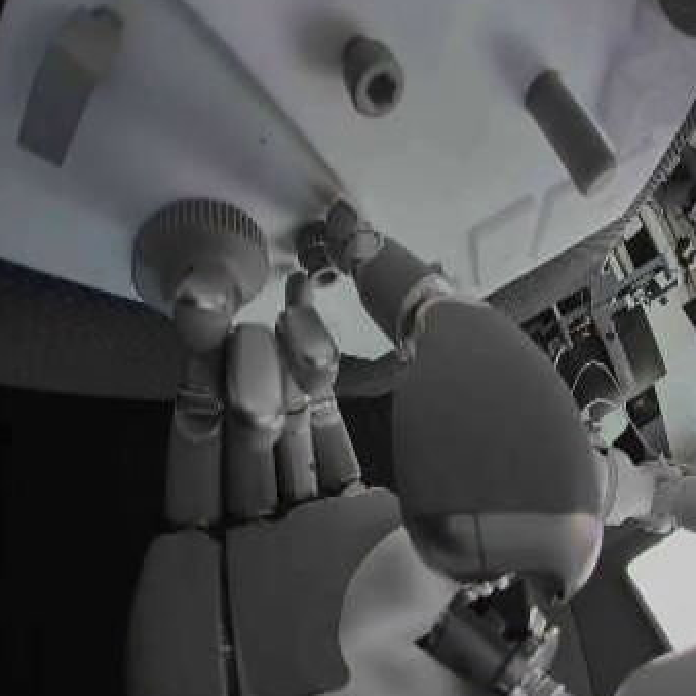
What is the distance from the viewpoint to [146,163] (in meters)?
0.070

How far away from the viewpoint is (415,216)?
0.143 m

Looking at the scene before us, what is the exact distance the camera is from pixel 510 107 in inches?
3.01

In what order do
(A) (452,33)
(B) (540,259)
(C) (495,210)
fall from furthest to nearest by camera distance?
(B) (540,259) → (C) (495,210) → (A) (452,33)

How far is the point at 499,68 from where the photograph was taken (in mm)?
62

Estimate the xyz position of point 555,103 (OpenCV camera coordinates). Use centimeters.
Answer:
(6.9, -6.6, 6.2)

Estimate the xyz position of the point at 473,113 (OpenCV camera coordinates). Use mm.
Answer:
(43, -66, 78)

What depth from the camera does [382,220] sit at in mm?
124

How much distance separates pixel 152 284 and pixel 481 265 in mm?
226

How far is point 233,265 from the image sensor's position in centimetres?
10.7

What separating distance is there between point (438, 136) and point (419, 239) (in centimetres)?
8.0

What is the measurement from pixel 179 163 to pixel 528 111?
0.126 metres

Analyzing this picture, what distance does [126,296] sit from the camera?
4.71 inches

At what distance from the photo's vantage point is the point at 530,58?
5.8 cm

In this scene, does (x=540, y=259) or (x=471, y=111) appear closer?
(x=471, y=111)

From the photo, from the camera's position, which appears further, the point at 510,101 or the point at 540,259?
the point at 540,259

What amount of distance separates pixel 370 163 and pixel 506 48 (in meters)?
0.055

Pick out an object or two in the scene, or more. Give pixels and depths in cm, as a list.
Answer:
- short cylinder (569,128): 6.0 cm
